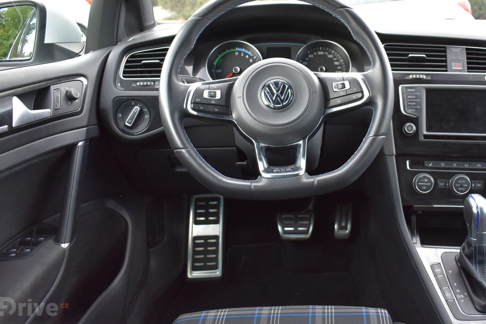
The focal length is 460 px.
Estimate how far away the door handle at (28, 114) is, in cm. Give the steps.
Endpoints: (12, 111), (51, 111)
Real size ≈ 6.2 cm
Size in the image = 51 - 12 = 39 px
Depth = focal length * real size / size in the image = 460 * 6.2 / 39 = 73.1 cm
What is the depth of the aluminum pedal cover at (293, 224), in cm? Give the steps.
Endpoints: (277, 225), (313, 225)
Real size ≈ 9.3 cm
Size in the image = 313 - 277 = 36 px
Depth = focal length * real size / size in the image = 460 * 9.3 / 36 = 118.8 cm
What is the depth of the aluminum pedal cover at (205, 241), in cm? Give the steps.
Endpoints: (206, 194), (204, 278)
Real size ≈ 21.3 cm
Size in the image = sqrt((206 - 204)^2 + (278 - 194)^2) = 84 px
Depth = focal length * real size / size in the image = 460 * 21.3 / 84 = 116.6 cm
